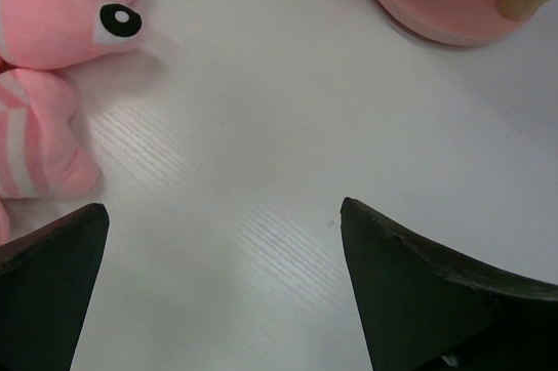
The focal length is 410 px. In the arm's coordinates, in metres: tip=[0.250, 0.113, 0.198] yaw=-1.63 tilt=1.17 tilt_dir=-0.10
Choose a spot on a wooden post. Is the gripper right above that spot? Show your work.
Wooden post: at (520, 0)
Going straight down, the gripper lands at: (210, 246)
Gap right in the picture: about 0.255 m
Gap up in the picture: about 0.196 m
Picture right, in the arm's axes = (cos(yaw), sin(yaw)) = (cos(-1.63), sin(-1.63)) = (-0.059, -0.998)
Picture up, in the arm's axes = (-sin(yaw), cos(yaw)) = (0.998, -0.059)
Move = gap right * picture right + gap up * picture up = 0.255 * (-0.059, -0.998) + 0.196 * (0.998, -0.059) = (0.181, -0.266) m
New position = tip + move = (0.250, 0.113) + (0.181, -0.266) = (0.431, -0.153) m
Distance to move = sqrt(0.181^2 + (-0.266)^2) = 0.322 m
Lined up (within 0.02 m)? 0.322 >= 0.02, so no
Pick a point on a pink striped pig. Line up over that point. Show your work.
Pink striped pig: at (37, 1)
Going straight down, the gripper lands at: (210, 246)
Gap right in the picture: about -0.116 m
Gap up in the picture: about 0.147 m
Picture right, in the arm's axes = (cos(yaw), sin(yaw)) = (cos(-1.63), sin(-1.63)) = (-0.059, -0.998)
Picture up, in the arm's axes = (-sin(yaw), cos(yaw)) = (0.998, -0.059)
Move = gap right * picture right + gap up * picture up = -0.116 * (-0.059, -0.998) + 0.147 * (0.998, -0.059) = (0.154, 0.107) m
New position = tip + move = (0.250, 0.113) + (0.154, 0.107) = (0.404, 0.220) m
Distance to move = sqrt(0.154^2 + 0.107^2) = 0.188 m
Lined up already (within 0.02 m)? 0.188 >= 0.02, so no
